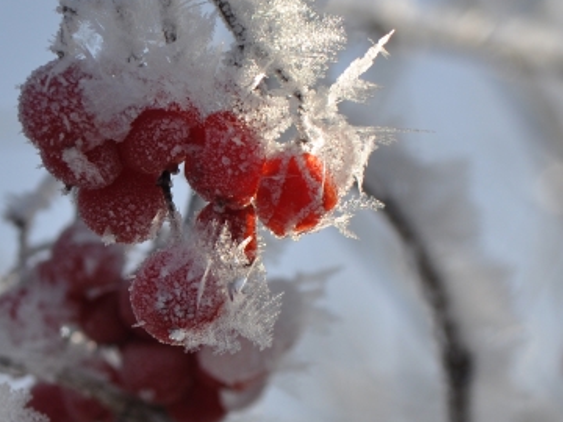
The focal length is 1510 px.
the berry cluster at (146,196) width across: 2.8 centimeters
